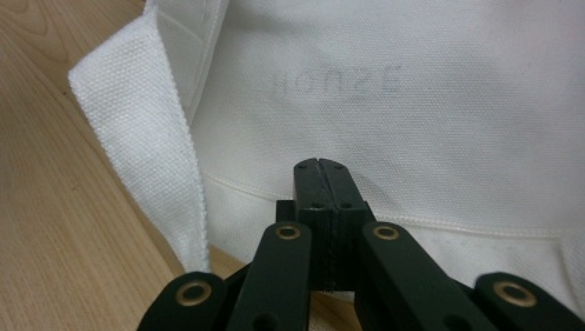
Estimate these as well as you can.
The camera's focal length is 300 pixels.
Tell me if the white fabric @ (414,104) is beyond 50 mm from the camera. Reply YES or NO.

YES

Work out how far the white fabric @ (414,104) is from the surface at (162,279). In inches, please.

Best guess: 4.2 in.

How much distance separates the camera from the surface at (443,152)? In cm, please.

I'd estimate 10.3 cm.

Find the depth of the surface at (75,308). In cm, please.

That's 10.0 cm.

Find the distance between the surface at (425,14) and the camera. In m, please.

Estimated at 0.103 m.

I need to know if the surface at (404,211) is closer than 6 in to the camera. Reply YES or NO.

YES

